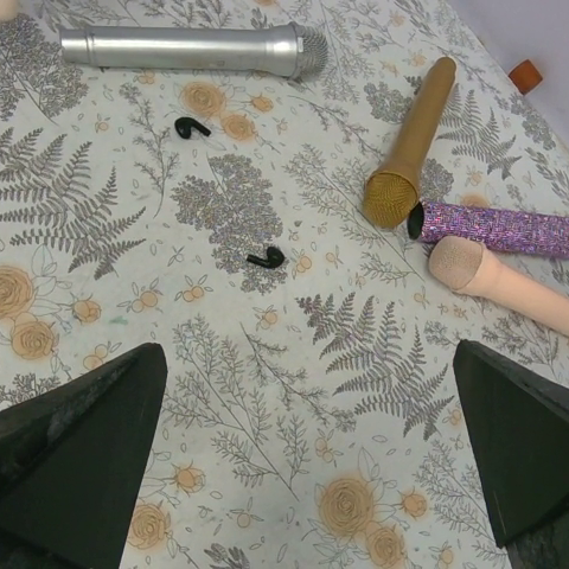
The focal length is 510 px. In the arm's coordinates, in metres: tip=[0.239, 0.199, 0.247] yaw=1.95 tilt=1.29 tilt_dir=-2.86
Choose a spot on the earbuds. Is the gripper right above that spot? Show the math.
Earbuds: pixel (272, 257)
Going straight down, the gripper lands at: (206, 443)
Error right in the image ≈ 0.041 m
Error up in the image ≈ 0.147 m
Image right, in the arm's axes = (cos(yaw), sin(yaw)) = (cos(1.95), sin(1.95)) = (-0.370, 0.929)
Image up, in the arm's axes = (-sin(yaw), cos(yaw)) = (-0.929, -0.370)
Move = error right × image right + error up × image up = 0.041 × (-0.370, 0.929) + 0.147 × (-0.929, -0.370) = (-0.152, -0.016) m
New position = tip + move = (0.239, 0.199) + (-0.152, -0.016) = (0.087, 0.183) m
Length of the move = √((-0.152)² + (-0.016)²) = 0.153 m
Lined up (within 0.02 m)? 0.153 ≥ 0.02, so no
